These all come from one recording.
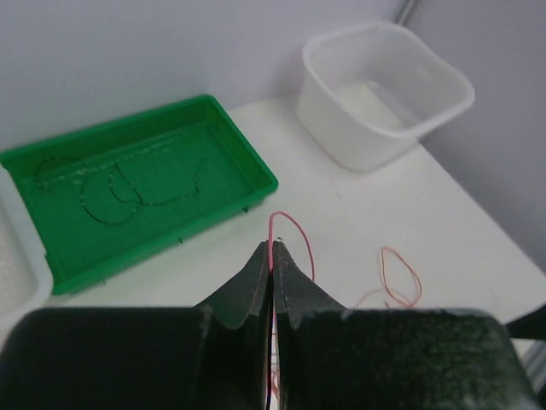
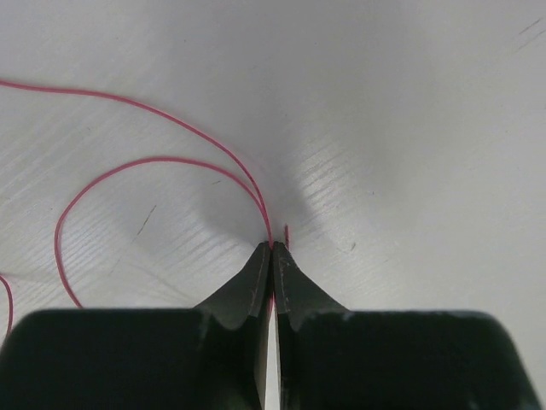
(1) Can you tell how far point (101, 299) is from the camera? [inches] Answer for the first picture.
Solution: 18.9 in
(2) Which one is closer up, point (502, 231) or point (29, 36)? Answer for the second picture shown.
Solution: Point (29, 36)
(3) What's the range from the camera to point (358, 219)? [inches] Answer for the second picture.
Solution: 5.9 in
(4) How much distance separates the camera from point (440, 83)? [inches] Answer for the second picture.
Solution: 4.9 in
